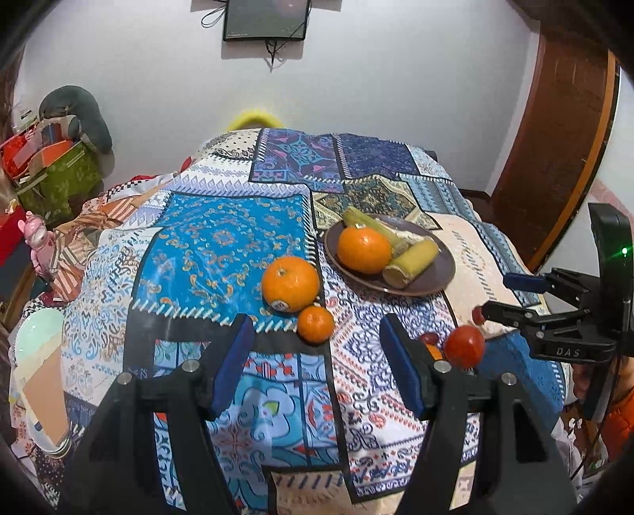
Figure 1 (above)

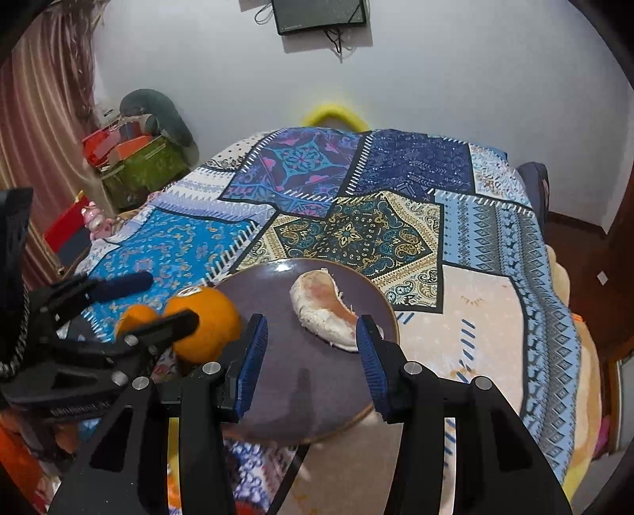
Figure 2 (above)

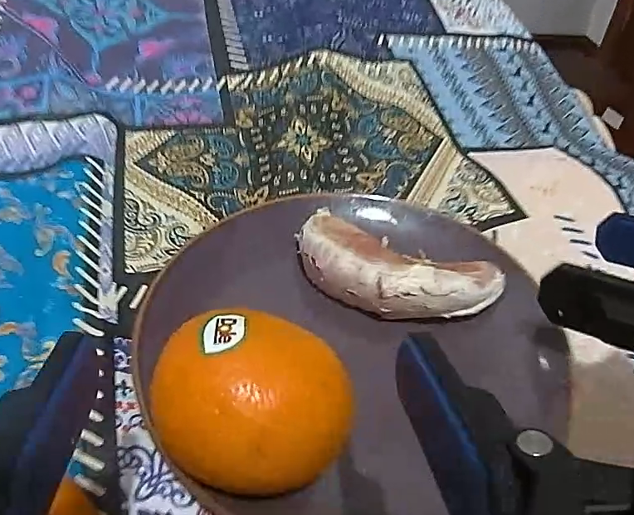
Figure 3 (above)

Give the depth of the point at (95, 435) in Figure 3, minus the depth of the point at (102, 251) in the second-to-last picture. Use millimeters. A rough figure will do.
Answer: -132 millimetres
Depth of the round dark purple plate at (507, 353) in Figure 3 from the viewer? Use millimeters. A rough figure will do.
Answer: Approximately 229 millimetres
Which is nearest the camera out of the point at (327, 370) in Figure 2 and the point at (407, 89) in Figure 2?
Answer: The point at (327, 370) in Figure 2
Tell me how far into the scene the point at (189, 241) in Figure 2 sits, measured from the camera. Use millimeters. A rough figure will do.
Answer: Approximately 343 millimetres
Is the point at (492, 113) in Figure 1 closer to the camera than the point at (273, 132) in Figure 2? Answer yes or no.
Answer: No
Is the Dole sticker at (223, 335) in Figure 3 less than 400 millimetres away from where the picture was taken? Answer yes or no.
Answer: Yes
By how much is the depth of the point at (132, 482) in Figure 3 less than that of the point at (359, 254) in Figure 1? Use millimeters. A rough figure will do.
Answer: 100 millimetres
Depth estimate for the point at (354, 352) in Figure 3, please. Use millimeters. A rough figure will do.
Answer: Approximately 226 millimetres
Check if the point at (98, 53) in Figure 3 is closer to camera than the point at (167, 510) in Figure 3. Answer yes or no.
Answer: No
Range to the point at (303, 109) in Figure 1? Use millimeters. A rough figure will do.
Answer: Approximately 1160 millimetres
